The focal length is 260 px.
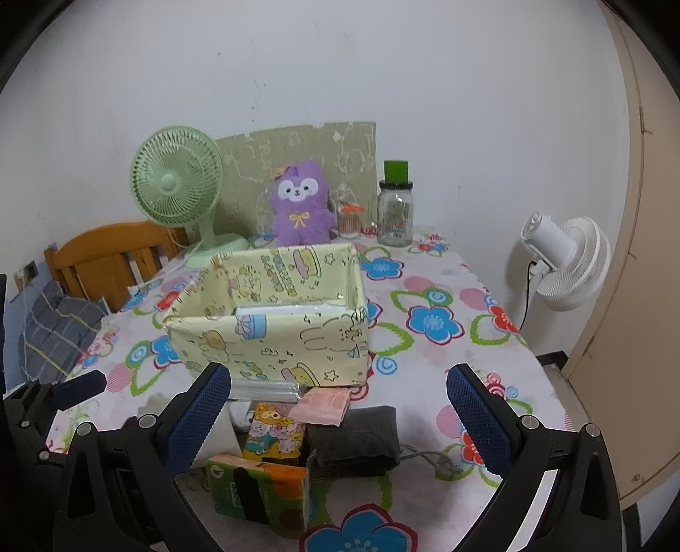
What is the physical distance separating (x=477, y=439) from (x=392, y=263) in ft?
1.427

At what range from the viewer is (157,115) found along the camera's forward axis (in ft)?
1.581

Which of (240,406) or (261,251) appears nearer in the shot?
(240,406)

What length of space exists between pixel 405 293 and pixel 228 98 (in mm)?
629

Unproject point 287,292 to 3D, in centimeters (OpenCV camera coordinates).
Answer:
(-7.0, 0.2, 35.7)

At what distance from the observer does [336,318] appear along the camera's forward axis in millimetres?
206

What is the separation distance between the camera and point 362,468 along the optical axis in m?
0.168

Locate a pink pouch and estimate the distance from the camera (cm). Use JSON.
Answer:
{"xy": [325, 406], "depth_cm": 19.2}

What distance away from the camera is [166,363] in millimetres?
290

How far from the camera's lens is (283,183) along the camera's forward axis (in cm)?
55.1

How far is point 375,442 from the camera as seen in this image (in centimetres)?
16.8

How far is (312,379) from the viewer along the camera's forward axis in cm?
24.4

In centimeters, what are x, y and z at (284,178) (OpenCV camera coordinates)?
(-12.4, -25.9, 55.6)

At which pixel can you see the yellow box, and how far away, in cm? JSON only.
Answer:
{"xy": [271, 322], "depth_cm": 20.6}

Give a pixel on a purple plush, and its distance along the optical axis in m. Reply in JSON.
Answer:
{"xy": [299, 203], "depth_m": 0.535}

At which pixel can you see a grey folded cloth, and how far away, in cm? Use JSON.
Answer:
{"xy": [352, 442], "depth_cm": 16.9}

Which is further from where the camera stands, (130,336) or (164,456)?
(130,336)

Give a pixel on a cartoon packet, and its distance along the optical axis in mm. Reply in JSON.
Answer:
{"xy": [276, 433], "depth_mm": 193}

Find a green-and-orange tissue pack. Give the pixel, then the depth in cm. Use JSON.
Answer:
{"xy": [264, 493], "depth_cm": 13.1}

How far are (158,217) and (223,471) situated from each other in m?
0.506

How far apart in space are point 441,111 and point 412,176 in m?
0.200

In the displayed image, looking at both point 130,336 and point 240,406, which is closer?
point 240,406

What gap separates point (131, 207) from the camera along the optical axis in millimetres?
611
